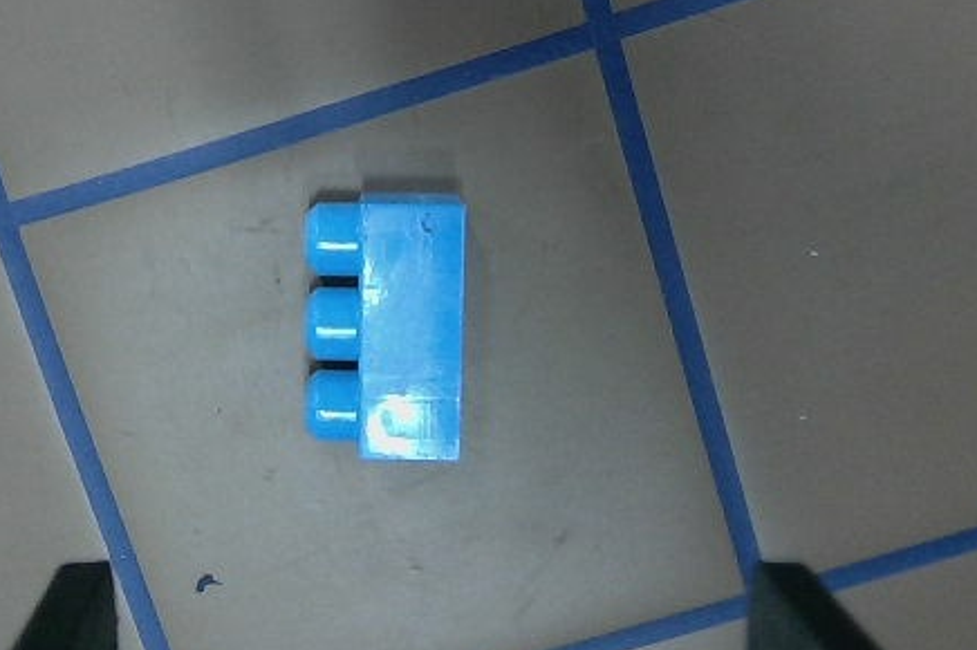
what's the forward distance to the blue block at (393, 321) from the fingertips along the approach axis About 212 mm.
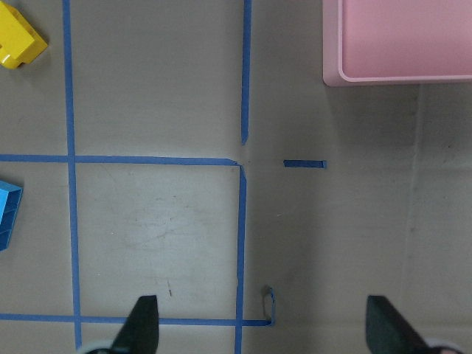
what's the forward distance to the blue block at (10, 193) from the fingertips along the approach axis About 296 mm.
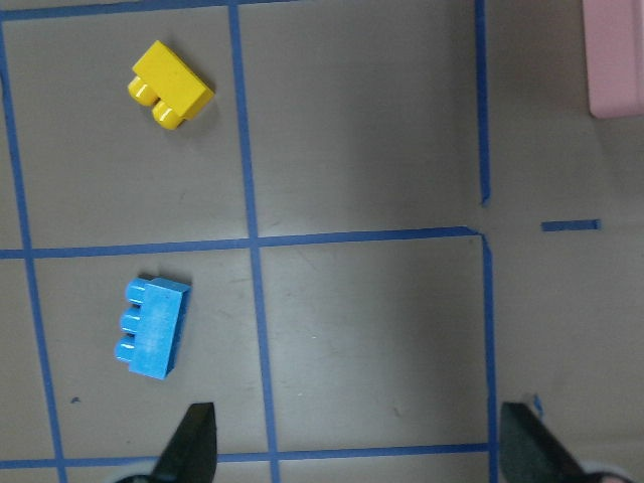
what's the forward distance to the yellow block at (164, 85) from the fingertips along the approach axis About 306 mm.
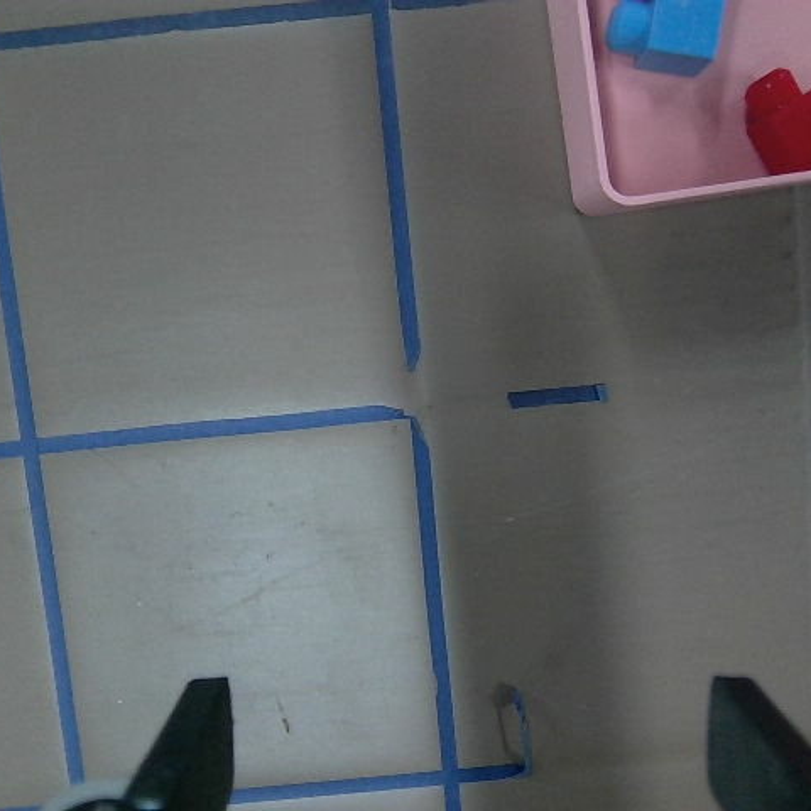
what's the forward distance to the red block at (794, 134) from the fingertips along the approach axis About 296 mm.
